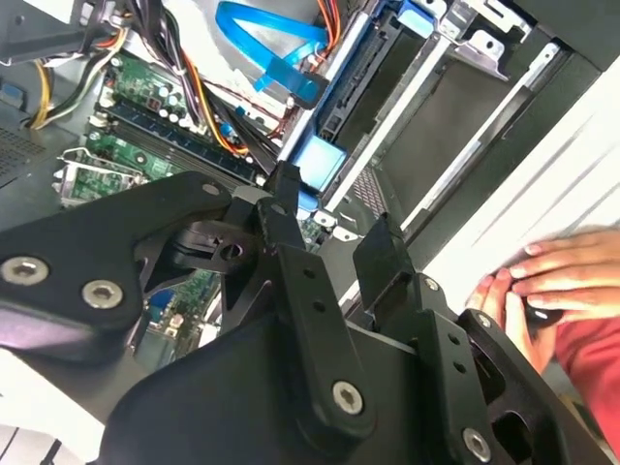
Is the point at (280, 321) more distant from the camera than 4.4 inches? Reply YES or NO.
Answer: NO
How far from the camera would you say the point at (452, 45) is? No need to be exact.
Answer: 7 inches
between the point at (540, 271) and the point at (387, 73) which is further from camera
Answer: the point at (540, 271)
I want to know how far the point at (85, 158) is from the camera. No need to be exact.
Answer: 14 inches
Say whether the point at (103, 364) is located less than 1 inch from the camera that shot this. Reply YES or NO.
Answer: NO
